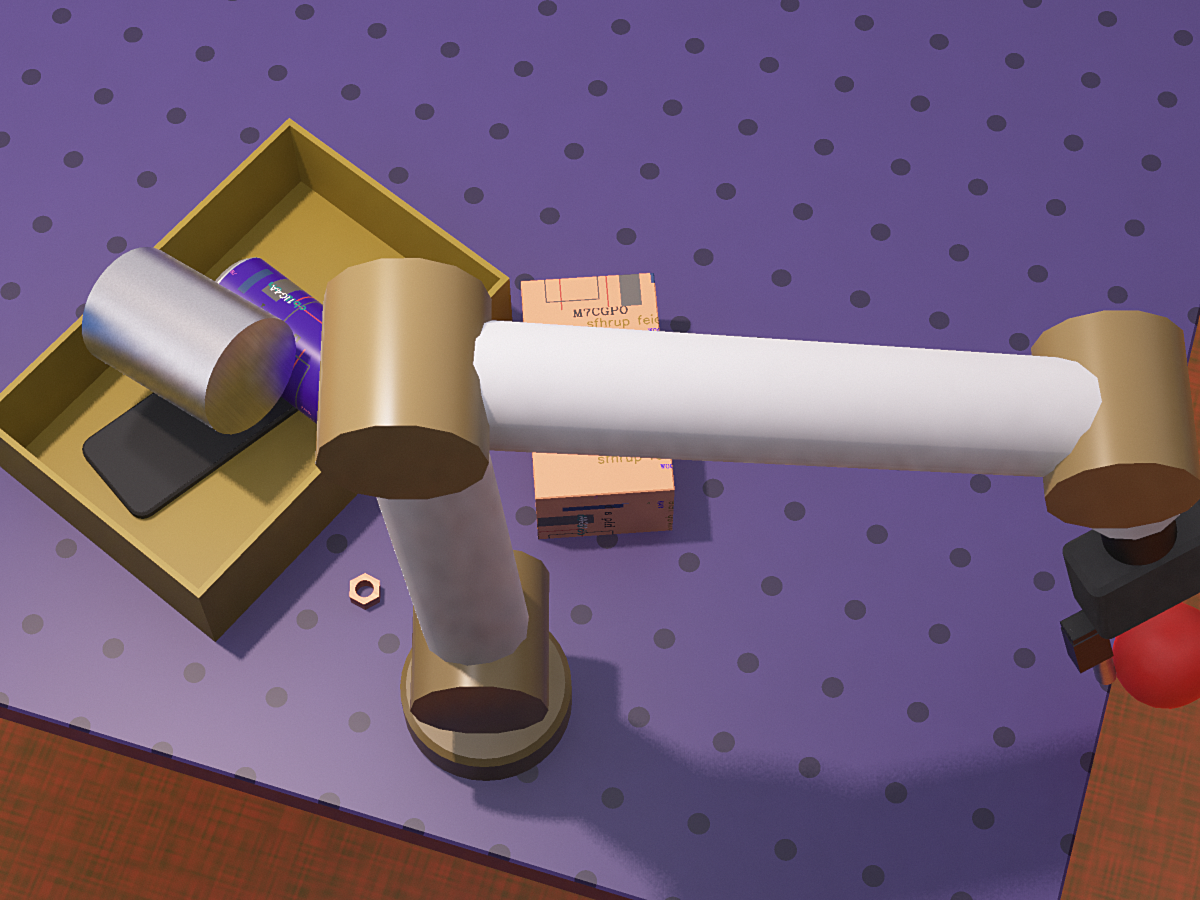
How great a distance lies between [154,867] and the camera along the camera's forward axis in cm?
223.1

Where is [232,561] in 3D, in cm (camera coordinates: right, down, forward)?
(-23.2, 7.0, 158.9)

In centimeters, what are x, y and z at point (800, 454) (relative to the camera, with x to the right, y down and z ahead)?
(10.1, 0.2, 127.3)

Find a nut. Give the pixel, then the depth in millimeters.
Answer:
[361,583], 1658 millimeters

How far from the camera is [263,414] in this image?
64.67 inches

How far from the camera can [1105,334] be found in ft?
4.354

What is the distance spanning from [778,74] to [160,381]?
52.7 cm

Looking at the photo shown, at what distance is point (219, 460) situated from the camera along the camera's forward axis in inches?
66.62

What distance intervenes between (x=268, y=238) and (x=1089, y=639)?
25.70 inches

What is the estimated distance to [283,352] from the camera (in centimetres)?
162.9

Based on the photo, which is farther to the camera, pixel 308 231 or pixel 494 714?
pixel 308 231

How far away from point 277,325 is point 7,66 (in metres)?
0.385

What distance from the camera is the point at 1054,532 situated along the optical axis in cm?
167.9

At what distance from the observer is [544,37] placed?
6.090 ft

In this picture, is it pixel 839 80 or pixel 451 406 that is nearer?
pixel 451 406

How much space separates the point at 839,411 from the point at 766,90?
24.42 inches

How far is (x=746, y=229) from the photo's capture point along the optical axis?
178.3cm

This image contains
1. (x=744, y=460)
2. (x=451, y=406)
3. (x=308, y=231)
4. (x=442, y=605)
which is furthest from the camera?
(x=308, y=231)
